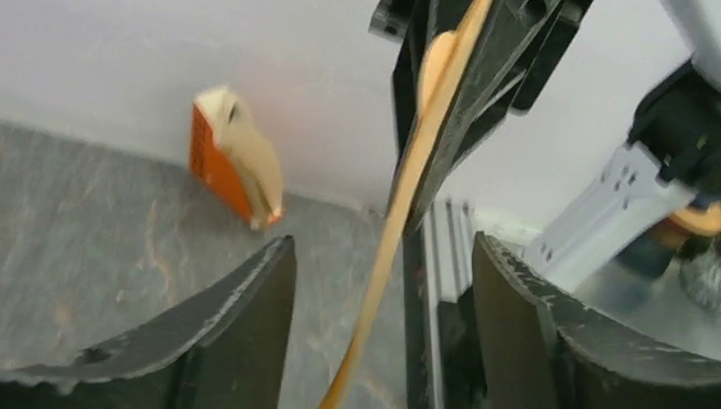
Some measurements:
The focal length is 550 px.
So is the surface at (x=639, y=46) further from the camera than 14 inches, would you say?
(A) No (B) Yes
Answer: B
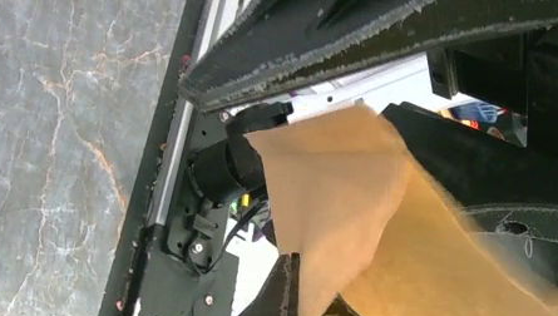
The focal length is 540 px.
So is the surface at (x=317, y=82) further from the camera than 2 inches, would you say?
(A) Yes (B) No
Answer: A
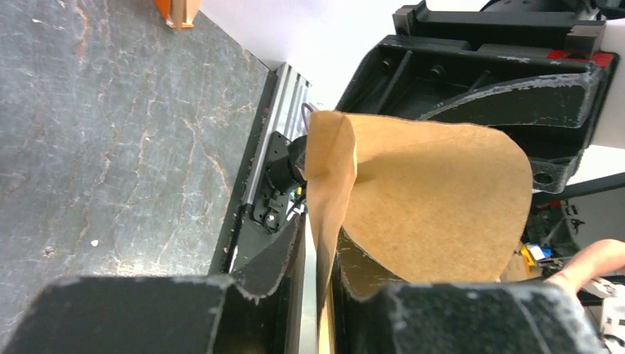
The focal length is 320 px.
So is the surface at (x=375, y=54) further from the camera than 3 inches, would you say?
(A) No (B) Yes
Answer: B
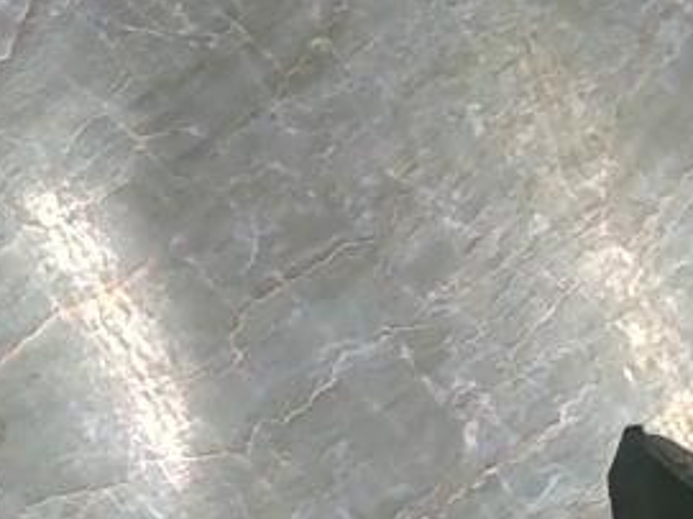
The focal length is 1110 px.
So is the surface at (x=540, y=85) further from the camera than 9 inches, would you say?
(A) No (B) Yes
Answer: B
